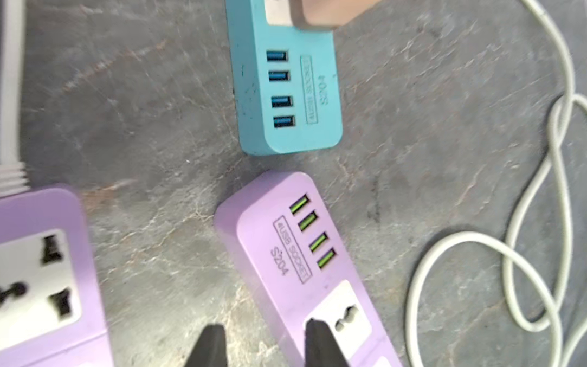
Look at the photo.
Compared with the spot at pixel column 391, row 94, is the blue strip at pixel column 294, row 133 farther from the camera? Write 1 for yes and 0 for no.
0
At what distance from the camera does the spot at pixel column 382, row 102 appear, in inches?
10.2 inches
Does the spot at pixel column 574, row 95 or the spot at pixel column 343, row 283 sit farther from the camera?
the spot at pixel column 574, row 95
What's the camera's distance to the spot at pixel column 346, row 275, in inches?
8.1 inches
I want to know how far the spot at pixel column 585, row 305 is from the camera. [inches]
16.0 inches
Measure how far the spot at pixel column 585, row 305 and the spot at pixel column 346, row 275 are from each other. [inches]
13.1 inches
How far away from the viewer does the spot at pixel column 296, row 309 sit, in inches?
7.5 inches
